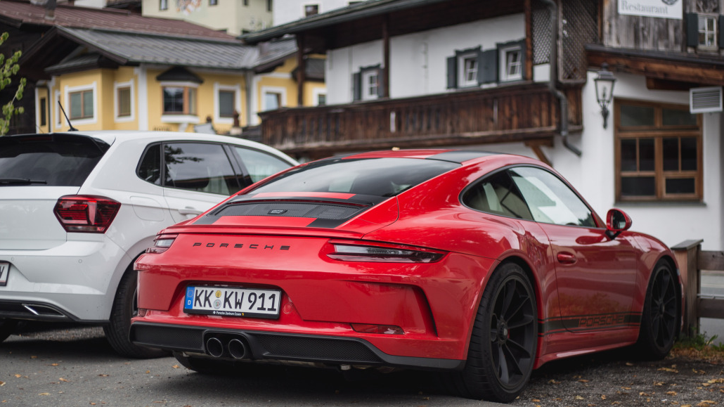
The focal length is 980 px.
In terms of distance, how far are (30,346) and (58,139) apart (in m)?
1.72

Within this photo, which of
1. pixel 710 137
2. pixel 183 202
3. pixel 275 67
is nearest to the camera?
pixel 183 202

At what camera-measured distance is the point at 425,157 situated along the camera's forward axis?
567 cm

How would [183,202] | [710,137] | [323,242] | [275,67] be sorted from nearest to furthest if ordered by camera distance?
[323,242] → [183,202] → [710,137] → [275,67]

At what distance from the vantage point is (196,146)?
292 inches

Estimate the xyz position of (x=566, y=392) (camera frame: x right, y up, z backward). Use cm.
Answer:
(118, -109, -557)

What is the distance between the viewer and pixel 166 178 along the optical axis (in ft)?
23.1

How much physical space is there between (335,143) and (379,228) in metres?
20.6

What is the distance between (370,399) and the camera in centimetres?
512

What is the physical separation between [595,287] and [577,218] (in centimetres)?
48

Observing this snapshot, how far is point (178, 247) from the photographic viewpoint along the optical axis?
5143 mm

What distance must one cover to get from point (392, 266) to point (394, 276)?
6 centimetres

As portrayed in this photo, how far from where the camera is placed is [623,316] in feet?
21.3

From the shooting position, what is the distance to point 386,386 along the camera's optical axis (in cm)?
554

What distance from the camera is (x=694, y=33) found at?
22580 millimetres

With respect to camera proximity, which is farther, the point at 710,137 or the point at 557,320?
the point at 710,137

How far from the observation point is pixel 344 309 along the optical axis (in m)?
4.60

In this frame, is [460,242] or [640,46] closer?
[460,242]

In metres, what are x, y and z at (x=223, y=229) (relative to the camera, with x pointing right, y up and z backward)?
(-0.72, -0.14, -5.07)

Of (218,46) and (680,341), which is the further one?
(218,46)

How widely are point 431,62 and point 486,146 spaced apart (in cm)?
348

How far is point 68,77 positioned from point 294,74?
388 inches

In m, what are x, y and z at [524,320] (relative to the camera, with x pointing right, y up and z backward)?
(0.89, -0.64, -5.30)
